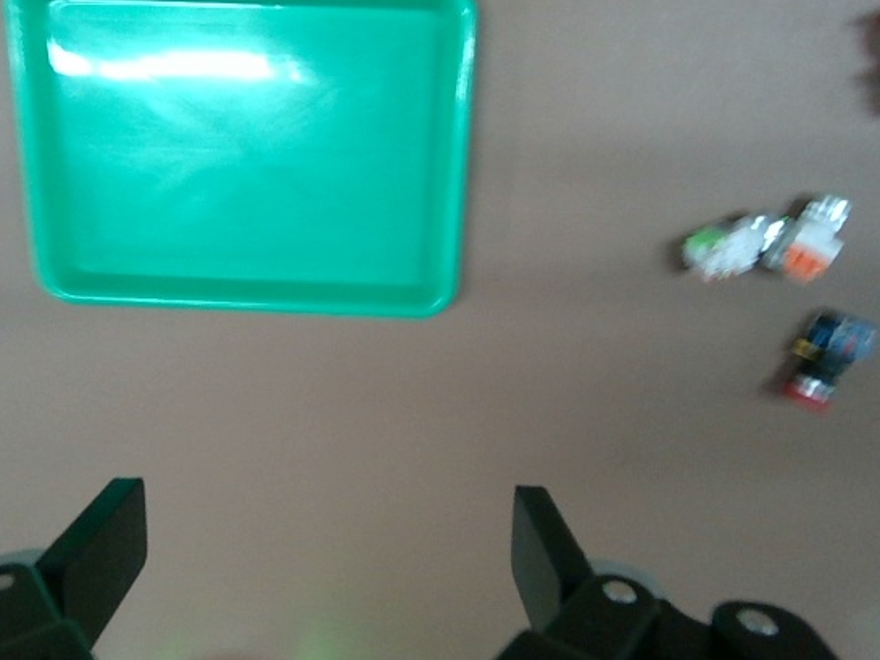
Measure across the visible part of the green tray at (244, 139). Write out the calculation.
Actual span ≈ 33.3 cm
Edge pixels: (22, 133), (467, 147)
Span in the image = √((467 - 22)² + (147 - 133)²) = 445 px
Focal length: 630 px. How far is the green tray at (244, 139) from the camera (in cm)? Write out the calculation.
Distance from the camera = focal length × actual span / span in the image = 630 × 33.3 / 445 = 47.1 cm
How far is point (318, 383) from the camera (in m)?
0.543
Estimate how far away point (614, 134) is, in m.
0.481
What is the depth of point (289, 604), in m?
0.612
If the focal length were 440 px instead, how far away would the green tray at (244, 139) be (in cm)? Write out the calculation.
Distance from the camera = focal length × actual span / span in the image = 440 × 33.3 / 445 = 32.9 cm
